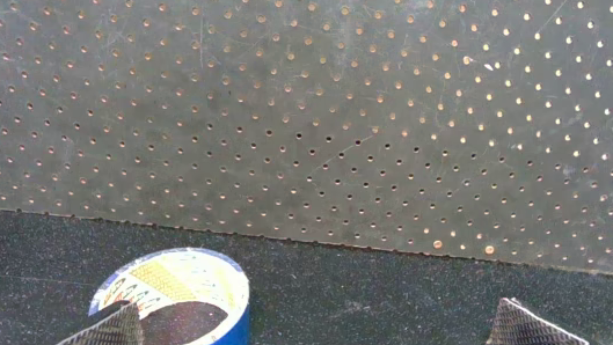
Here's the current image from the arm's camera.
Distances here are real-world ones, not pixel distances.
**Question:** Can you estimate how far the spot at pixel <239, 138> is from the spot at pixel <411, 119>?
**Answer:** 152 millimeters.

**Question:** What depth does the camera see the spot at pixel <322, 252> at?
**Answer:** 358 millimeters.

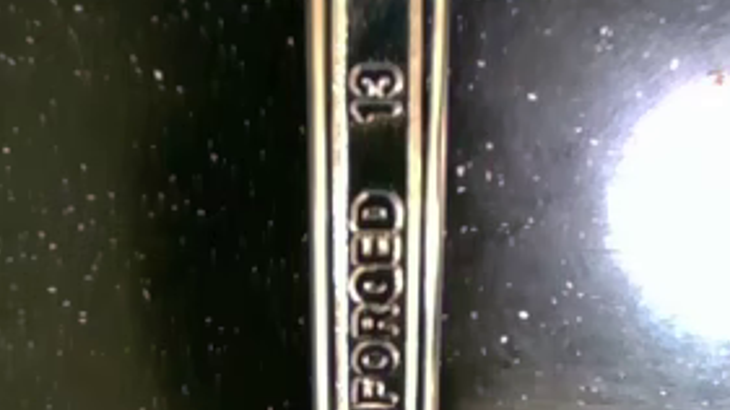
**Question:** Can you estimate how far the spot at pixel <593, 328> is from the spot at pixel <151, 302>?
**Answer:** 46 millimeters.

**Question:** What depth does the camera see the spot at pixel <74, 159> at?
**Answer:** 82 millimeters.

